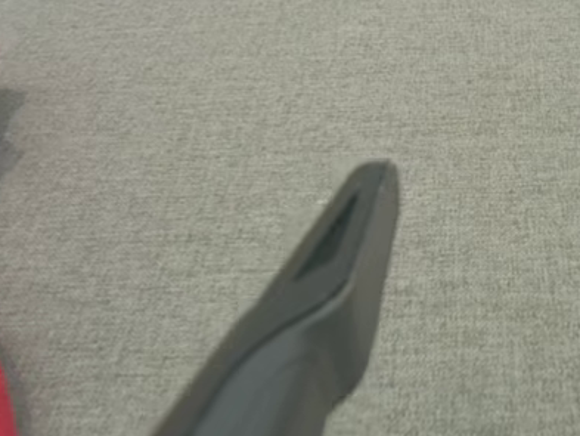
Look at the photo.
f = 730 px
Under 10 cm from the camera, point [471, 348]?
nope
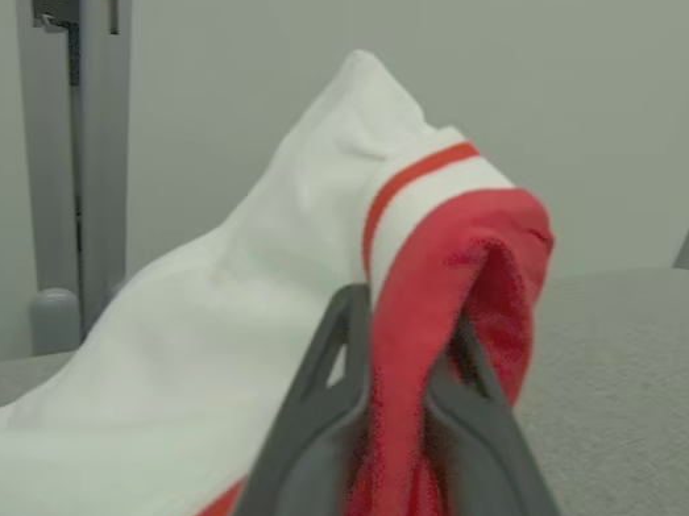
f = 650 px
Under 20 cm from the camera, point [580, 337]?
nope
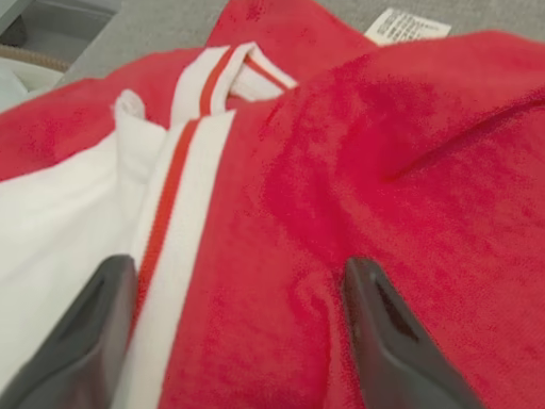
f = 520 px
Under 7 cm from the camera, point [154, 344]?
nope
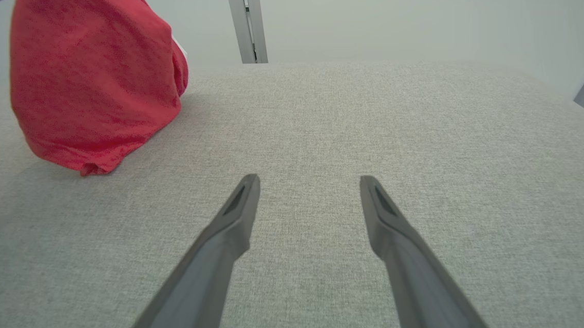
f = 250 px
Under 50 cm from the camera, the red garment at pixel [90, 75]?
yep
